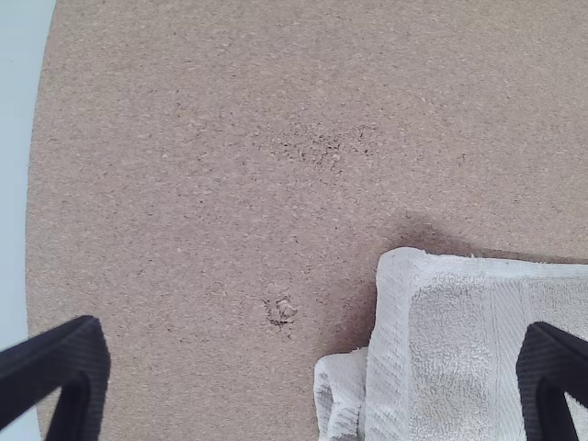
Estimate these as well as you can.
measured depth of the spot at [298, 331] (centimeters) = 21.5
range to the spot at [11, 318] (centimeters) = 19.7
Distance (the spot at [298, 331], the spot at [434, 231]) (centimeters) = 7.3
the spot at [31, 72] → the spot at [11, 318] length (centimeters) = 11.6
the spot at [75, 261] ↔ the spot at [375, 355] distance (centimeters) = 14.0
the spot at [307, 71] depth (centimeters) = 20.0
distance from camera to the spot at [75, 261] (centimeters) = 19.7
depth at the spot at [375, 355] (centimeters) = 22.2
